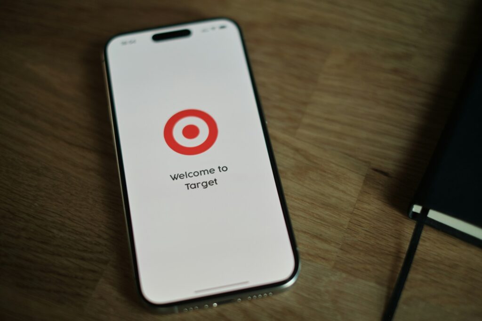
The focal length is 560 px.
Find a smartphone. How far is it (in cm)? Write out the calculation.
Pixel: (196, 167)
Edges: (166, 27), (224, 301)
Span in the image = √((224 - 166)² + (301 - 27)²) = 280 px
Actual span ≈ 14.0 cm
Distance from the camera = focal length × actual span / span in the image = 560 × 14.0 / 280 = 28.0 cm
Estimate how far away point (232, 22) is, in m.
0.311
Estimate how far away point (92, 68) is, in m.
0.309
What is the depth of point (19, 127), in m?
0.296
